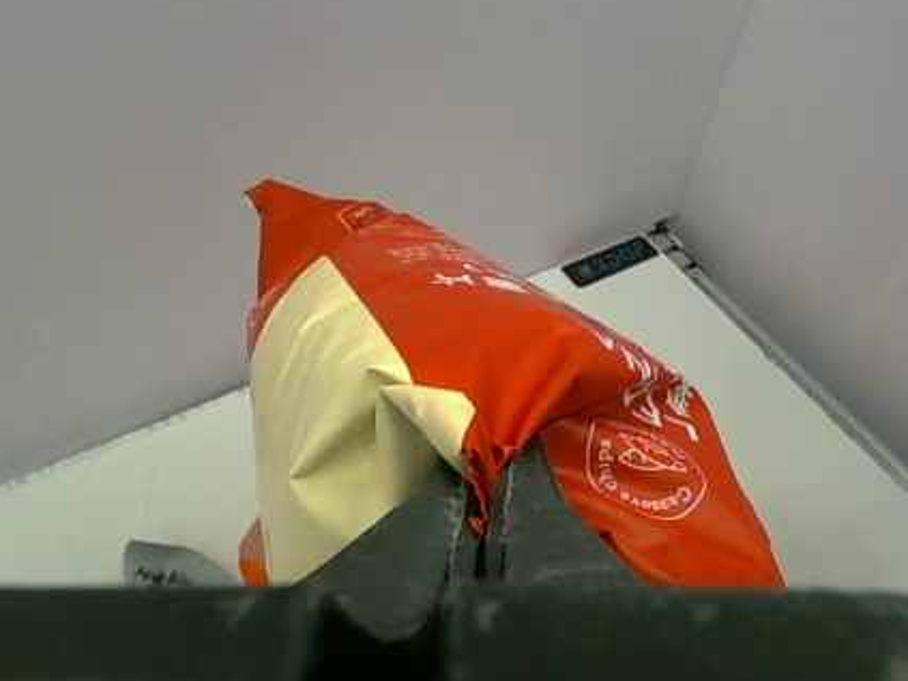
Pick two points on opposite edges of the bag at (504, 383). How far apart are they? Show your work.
Physical size: about 9.0 cm
Endpoints: (251, 381), (689, 385)
Size in pixels = sqrt((689 - 251)^2 + (385 - 381)^2) = 438 px
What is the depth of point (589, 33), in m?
0.66
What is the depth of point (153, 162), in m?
0.52
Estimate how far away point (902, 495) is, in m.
0.74
